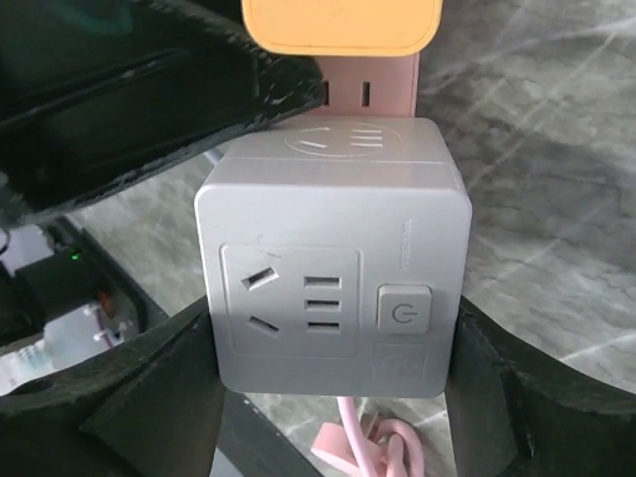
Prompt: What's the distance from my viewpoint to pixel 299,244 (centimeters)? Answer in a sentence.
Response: In this image, the depth of pixel 299,244 is roughly 10.6 cm.

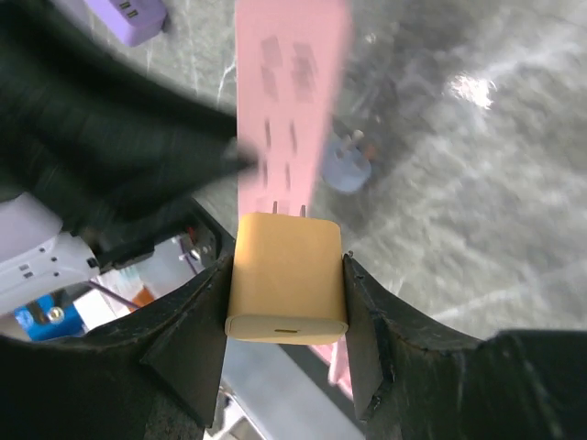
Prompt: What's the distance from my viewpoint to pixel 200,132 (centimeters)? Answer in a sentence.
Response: In this image, the depth of pixel 200,132 is roughly 19.9 cm.

